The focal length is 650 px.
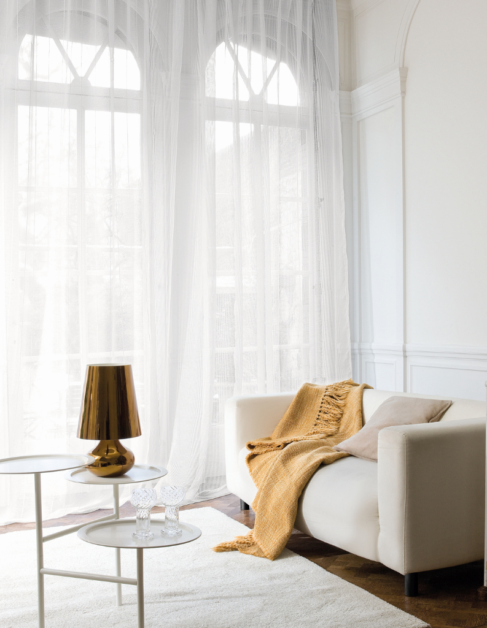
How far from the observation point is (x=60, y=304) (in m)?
3.57

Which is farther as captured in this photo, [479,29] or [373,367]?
[373,367]

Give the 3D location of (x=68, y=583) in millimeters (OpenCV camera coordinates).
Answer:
(-669, 1031, 2475)

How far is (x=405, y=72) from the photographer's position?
3.98 meters

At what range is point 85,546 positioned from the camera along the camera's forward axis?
2.92 meters

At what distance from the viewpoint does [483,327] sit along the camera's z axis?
3.36m

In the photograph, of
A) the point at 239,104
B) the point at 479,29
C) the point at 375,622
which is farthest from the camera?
the point at 239,104

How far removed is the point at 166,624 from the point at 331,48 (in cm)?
367

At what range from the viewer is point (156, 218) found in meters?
3.79

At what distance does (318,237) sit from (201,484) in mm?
1749

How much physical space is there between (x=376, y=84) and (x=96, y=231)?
81.1 inches

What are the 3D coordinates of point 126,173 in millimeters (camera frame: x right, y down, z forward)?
(-673, -809, 3734)

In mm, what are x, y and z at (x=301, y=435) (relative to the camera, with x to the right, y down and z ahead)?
(285, 602, 3201)

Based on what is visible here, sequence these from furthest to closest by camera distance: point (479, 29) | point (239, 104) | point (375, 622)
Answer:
point (239, 104) > point (479, 29) > point (375, 622)

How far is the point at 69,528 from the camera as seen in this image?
2.20 metres

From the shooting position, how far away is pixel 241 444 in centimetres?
329

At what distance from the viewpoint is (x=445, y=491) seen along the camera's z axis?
2.29m

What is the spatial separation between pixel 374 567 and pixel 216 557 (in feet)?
2.15

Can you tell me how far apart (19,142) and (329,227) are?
6.51 feet

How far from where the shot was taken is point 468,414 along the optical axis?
8.72 feet

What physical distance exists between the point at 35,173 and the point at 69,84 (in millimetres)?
543

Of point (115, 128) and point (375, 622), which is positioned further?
point (115, 128)
